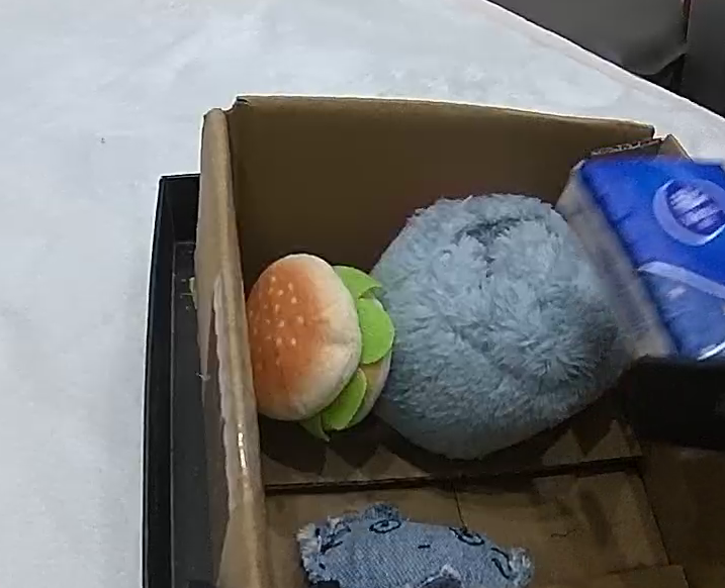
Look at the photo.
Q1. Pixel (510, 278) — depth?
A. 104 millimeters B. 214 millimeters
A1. B

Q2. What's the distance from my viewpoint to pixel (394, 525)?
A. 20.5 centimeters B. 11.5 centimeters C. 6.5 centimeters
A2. A

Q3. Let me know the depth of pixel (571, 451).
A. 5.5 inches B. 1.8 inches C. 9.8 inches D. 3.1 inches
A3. C

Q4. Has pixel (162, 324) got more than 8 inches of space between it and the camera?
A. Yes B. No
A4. A

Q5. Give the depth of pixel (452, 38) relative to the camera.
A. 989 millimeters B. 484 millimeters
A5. B

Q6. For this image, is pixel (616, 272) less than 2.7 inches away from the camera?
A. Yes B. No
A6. B

